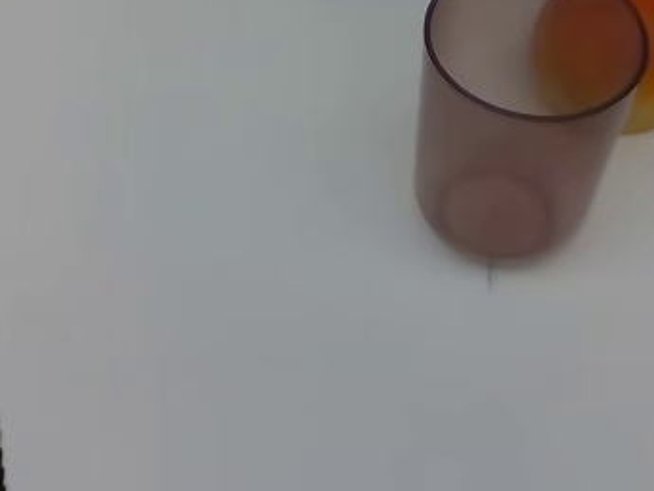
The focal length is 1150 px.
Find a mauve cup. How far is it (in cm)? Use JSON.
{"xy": [537, 48], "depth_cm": 40.6}
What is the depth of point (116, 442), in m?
0.391
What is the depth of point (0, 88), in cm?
48.1
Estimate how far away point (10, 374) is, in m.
0.407
